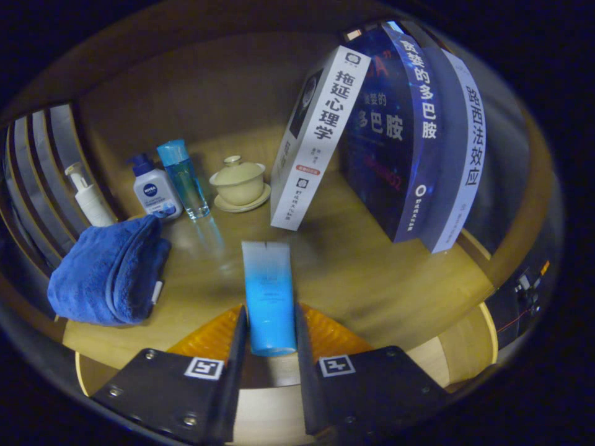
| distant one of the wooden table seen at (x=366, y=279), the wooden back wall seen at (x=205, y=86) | The wooden back wall. |
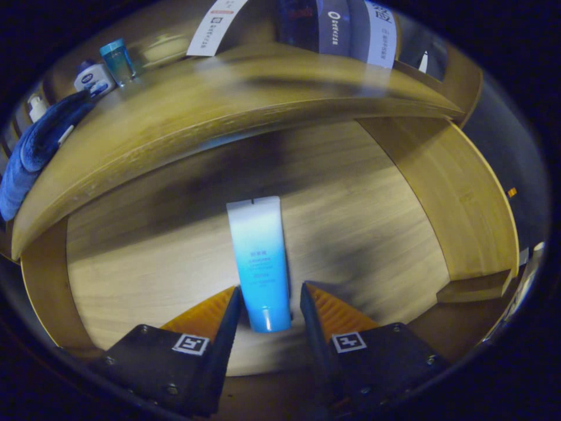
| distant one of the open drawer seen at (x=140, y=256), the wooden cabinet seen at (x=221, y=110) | The open drawer. |
